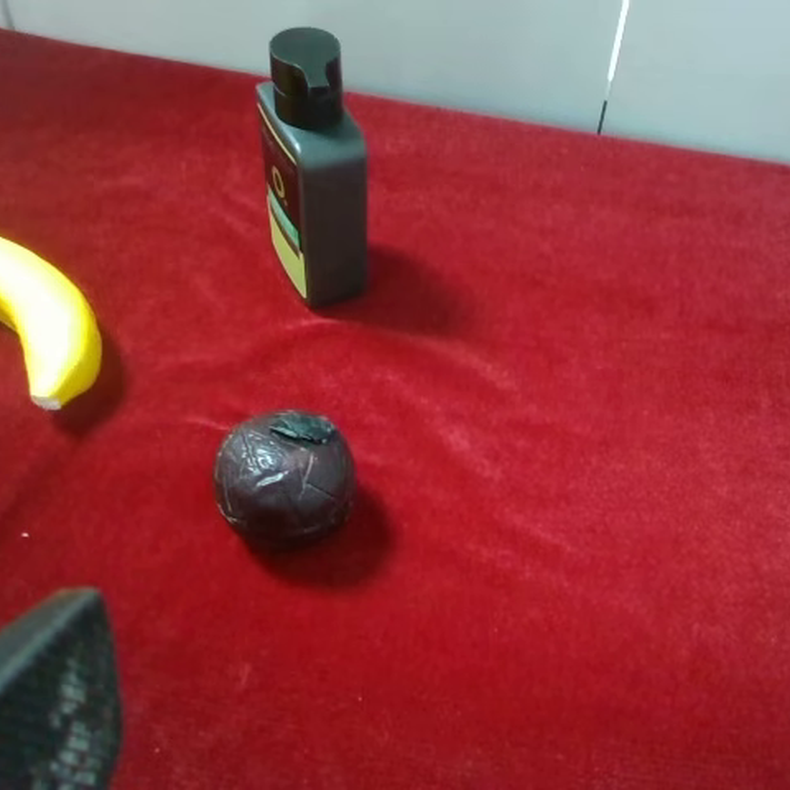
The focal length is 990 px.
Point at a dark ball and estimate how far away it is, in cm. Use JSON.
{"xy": [282, 479], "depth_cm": 39.1}
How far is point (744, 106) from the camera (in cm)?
63.3
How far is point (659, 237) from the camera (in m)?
0.583
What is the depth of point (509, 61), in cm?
63.9
